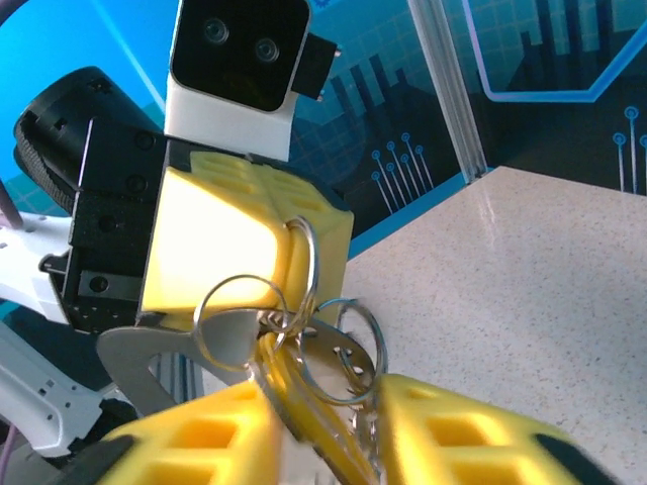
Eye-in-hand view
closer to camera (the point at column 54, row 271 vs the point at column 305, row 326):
The point at column 305, row 326.
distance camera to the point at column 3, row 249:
25.5 centimetres.
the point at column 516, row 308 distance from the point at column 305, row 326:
49.0 centimetres.
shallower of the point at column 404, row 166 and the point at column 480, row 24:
The point at column 480, row 24.
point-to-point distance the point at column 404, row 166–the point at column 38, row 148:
72.9 centimetres.
